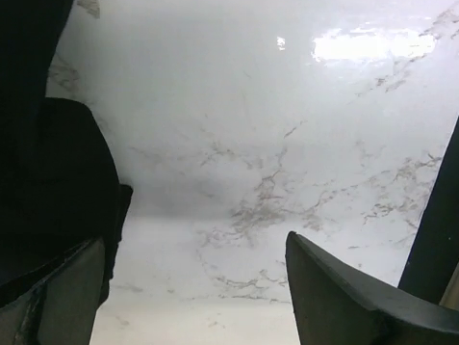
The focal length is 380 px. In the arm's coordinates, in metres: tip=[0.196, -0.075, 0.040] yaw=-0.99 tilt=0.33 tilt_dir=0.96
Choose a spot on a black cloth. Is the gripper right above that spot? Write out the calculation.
Black cloth: pixel (1, 174)
Where the gripper would land: (202, 199)
Offset right in the image ≈ -0.084 m
Offset up in the image ≈ 0.017 m
Image right, in the arm's axes = (cos(yaw), sin(yaw)) = (cos(-0.99), sin(-0.99)) = (0.549, -0.836)
Image up, in the arm's axes = (-sin(yaw), cos(yaw)) = (0.836, 0.549)
Move = offset right × image right + offset up × image up = -0.084 × (0.549, -0.836) + 0.017 × (0.836, 0.549) = (-0.032, 0.080) m
Target = tip + move = (0.196, -0.075) + (-0.032, 0.080) = (0.164, 0.005) m
Length of the move = √((-0.032)² + 0.080²) = 0.086 m
Lined up (within 0.02 m)? 0.086 ≥ 0.02, so no
